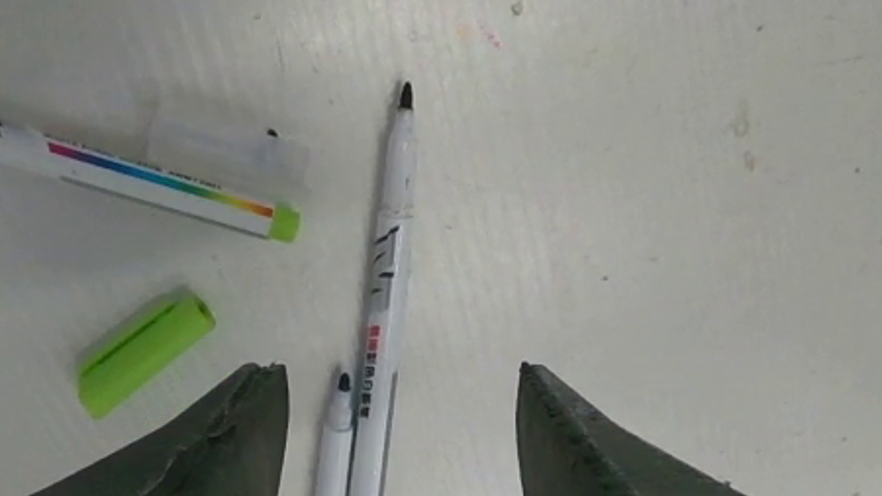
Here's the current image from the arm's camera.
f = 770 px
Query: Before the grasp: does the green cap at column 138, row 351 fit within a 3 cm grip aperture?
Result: yep
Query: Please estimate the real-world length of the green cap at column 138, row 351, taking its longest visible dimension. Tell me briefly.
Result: Roughly 4.1 cm.
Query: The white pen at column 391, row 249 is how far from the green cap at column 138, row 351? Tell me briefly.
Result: About 7.4 cm, straight-line.
